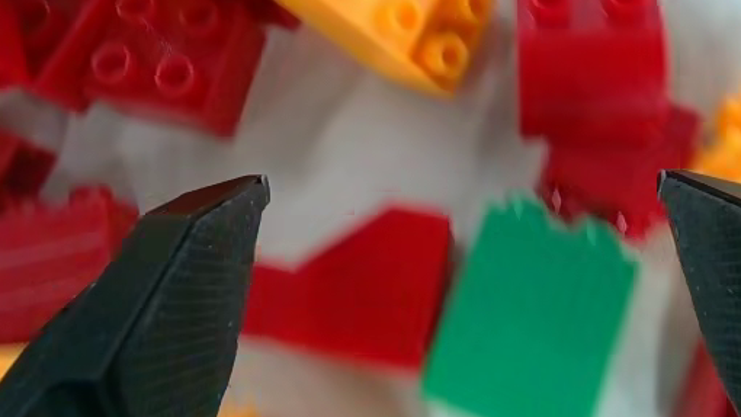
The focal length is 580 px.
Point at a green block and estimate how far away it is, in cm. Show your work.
Location: (536, 308)
Opposite edges: (450, 293), (614, 349)
Apparent size = √((614 − 450)² + (349 − 293)²) = 173 px
Real size ≈ 3.1 cm
Depth = focal length × real size / apparent size = 580 × 3.1 / 173 = 10.4 cm
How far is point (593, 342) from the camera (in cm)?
10.4
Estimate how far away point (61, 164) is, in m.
0.135
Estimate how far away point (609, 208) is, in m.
0.117
